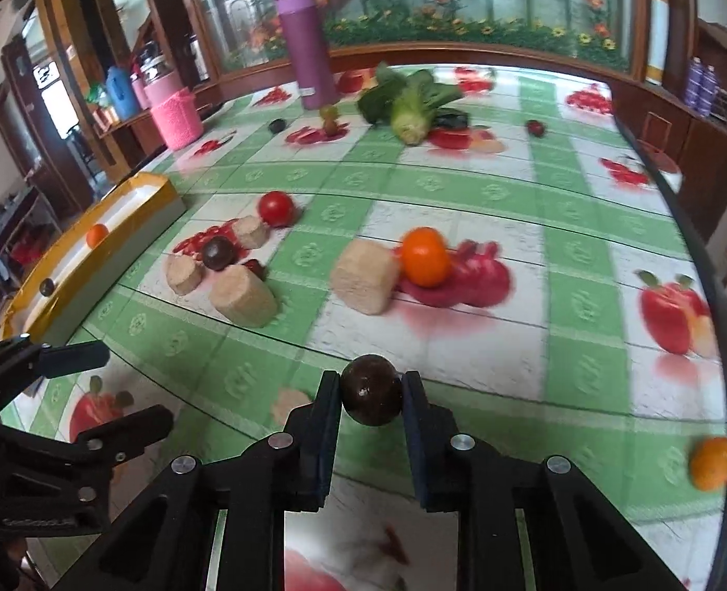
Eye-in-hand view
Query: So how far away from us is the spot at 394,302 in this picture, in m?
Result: Its depth is about 0.19 m.
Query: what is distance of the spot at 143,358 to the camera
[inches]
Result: That's 8 in.
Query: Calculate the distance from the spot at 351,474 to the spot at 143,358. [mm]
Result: Close to 174 mm.
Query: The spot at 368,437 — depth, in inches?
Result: The depth is 6 in.
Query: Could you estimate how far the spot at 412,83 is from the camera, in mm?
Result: Its depth is about 301 mm.
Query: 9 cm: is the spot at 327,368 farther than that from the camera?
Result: Yes.
